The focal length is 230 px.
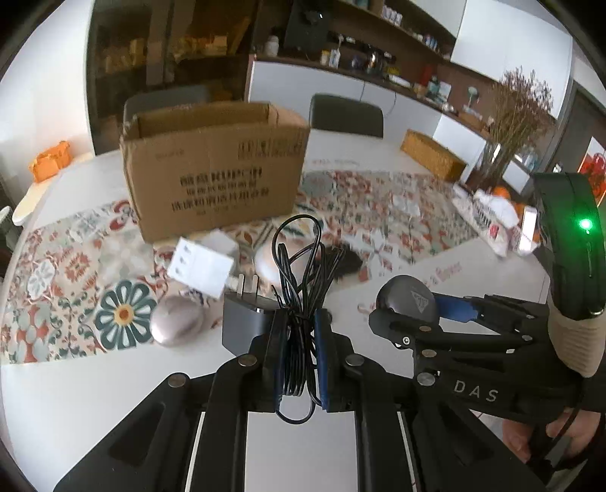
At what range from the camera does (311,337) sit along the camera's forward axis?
120 millimetres

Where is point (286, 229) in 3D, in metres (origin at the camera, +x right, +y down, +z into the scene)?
(-0.021, -0.042, 0.353)

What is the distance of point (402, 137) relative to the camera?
4.806 feet

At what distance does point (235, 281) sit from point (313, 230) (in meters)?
0.164

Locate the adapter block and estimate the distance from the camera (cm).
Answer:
(242,322), 13.8 cm

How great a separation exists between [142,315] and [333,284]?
24.0 cm

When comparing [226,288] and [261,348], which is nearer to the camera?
[261,348]

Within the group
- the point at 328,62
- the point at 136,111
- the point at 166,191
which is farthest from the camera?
the point at 328,62

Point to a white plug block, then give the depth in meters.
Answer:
(201, 271), 0.245 meters

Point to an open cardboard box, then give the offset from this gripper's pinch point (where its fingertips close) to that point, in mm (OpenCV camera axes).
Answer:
[216,167], offset (-96, -138, 109)

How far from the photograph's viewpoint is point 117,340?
0.186 meters

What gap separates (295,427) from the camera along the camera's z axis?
0.177 metres

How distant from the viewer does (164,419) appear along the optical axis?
47 millimetres

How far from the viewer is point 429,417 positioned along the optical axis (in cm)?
4.8

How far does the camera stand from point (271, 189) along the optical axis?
30.7 cm

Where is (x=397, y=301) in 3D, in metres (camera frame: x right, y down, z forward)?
(0.071, 0.032, 0.160)

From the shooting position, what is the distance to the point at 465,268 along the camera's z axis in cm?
38.5

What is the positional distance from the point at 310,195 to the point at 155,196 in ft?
0.920

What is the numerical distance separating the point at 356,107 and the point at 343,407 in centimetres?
98.3

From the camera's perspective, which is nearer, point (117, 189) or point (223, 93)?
point (117, 189)
